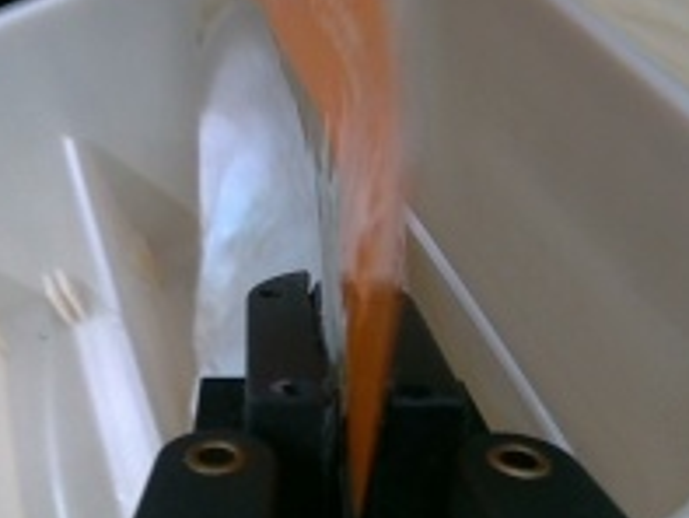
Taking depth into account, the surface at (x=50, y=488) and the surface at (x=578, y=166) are 0.146 metres apart.
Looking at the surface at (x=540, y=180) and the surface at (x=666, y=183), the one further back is the surface at (x=540, y=180).
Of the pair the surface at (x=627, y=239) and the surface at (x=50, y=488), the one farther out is the surface at (x=50, y=488).
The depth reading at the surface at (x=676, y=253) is 0.131 metres.
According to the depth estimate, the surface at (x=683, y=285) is 0.132 metres from the camera.
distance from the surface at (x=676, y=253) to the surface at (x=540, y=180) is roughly 0.037 metres
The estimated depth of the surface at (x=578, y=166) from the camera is 0.149 metres.
